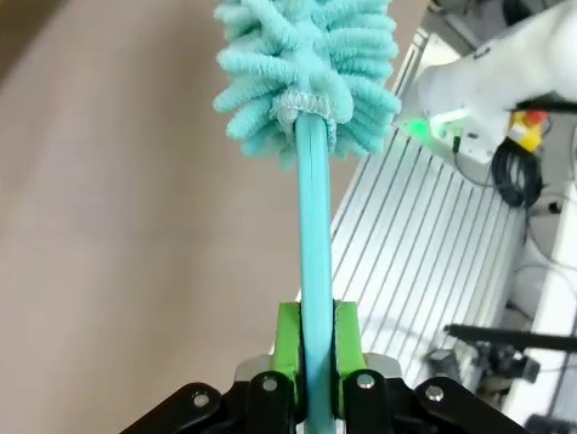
Operator: I'd like the distance from the camera to the spot at pixel (548, 203). Use millimeters.
Robot: About 847 millimeters from the camera.
Operator: depth from camera for the spot at pixel (218, 379)
Use millimeters.
Robot: Estimated at 461 millimeters.
Operator: what is distance of the duster @ (305, 13) to the camera
Use millimeters.
Robot: It's about 128 millimeters away.
Operator: What depth would a depth sensor at the camera report for the spot at pixel (417, 276), in millimeters?
Robot: 751 millimeters, roughly.
